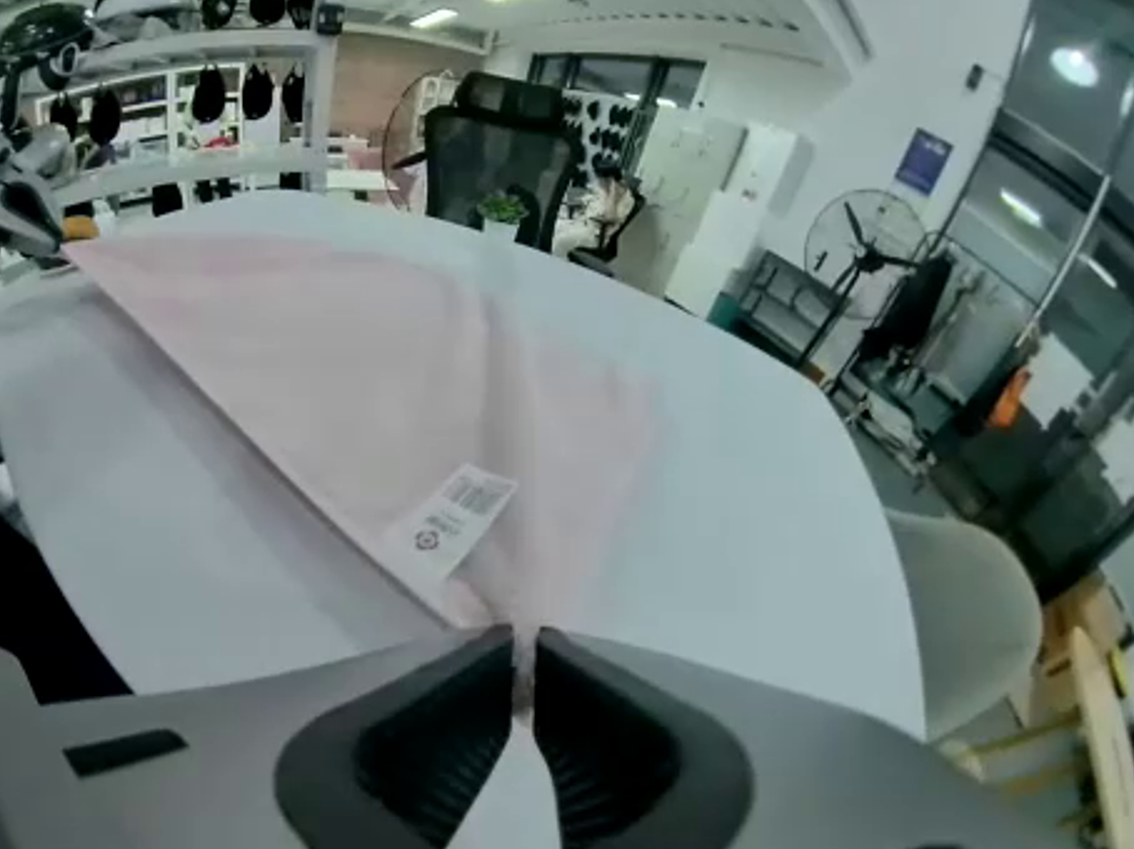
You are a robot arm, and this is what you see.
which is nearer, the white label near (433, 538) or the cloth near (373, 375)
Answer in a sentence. Depth-wise, of the white label near (433, 538) and the cloth near (373, 375), the nearer is the white label.
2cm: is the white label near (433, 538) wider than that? Yes.
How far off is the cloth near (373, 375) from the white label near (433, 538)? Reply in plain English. Straight-line distance, the white label near (433, 538) to the cloth near (373, 375): 13cm.
